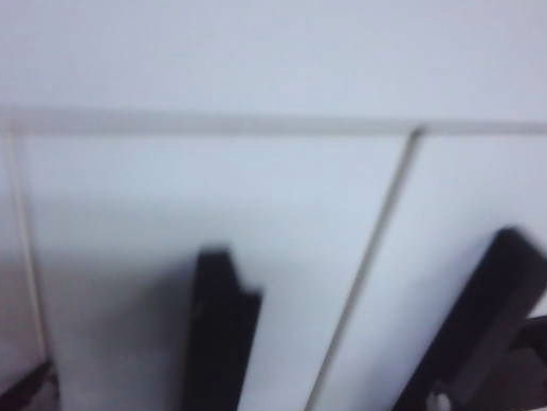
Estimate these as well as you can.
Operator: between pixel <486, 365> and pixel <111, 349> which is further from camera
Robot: pixel <486, 365>
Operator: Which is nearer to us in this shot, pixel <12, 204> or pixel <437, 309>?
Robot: pixel <12, 204>
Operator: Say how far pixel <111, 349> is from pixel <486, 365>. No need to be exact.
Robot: 0.11 meters
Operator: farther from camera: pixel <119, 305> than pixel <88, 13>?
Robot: yes
